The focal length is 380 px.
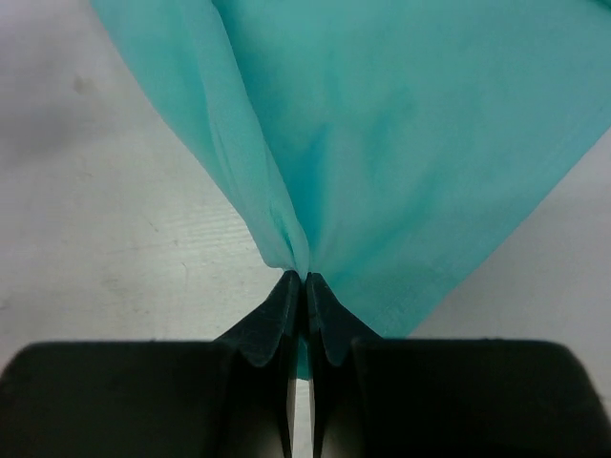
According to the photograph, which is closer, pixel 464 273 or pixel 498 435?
pixel 498 435

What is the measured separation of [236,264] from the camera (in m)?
0.258

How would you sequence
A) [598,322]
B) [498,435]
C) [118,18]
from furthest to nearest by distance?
[118,18], [598,322], [498,435]

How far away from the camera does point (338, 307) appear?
10.2 cm

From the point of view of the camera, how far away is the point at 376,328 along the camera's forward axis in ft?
0.801

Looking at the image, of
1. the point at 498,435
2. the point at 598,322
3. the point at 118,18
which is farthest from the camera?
the point at 118,18

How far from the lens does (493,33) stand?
24.6 cm

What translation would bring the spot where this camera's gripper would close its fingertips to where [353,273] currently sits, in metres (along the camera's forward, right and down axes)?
(0.094, 0.035, 0.011)

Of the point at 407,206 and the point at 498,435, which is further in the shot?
the point at 407,206

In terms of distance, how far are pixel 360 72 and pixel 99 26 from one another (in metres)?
0.192

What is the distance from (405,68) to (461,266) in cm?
13.7

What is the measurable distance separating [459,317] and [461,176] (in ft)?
0.303

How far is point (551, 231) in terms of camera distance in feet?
0.786

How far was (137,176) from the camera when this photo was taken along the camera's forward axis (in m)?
0.266

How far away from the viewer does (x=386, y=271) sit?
24.3 cm

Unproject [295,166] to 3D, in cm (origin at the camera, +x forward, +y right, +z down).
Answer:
(24.9, -0.5, -4.0)

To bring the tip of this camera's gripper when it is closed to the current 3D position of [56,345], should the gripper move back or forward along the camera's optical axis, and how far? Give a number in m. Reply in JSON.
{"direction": "back", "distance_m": 0.115}

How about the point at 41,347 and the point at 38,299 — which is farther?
the point at 38,299

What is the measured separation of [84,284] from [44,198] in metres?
0.070

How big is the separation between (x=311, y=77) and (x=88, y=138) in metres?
0.166

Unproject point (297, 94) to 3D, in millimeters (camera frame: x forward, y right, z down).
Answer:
(257, -4, -91)

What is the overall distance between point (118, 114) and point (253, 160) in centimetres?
12.1

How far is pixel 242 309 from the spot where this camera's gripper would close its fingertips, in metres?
0.121

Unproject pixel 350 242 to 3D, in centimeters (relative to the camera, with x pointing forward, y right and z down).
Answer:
(24.2, 3.0, 1.0)

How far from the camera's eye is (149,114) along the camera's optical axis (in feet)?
0.872

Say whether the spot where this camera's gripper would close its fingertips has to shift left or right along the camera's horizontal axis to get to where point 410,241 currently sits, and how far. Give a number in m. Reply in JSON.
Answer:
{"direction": "right", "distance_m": 0.072}

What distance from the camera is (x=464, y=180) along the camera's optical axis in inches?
9.67
